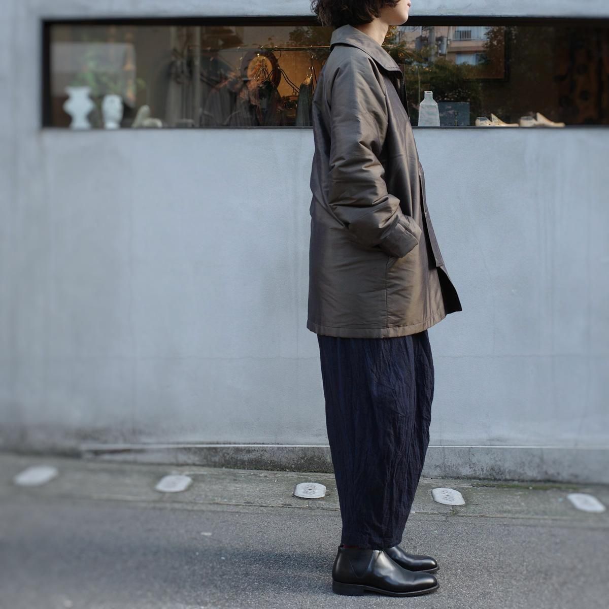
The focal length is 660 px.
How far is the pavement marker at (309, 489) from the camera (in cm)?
278.0
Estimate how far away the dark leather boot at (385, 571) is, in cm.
175.0
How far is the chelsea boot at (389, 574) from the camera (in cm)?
175.0
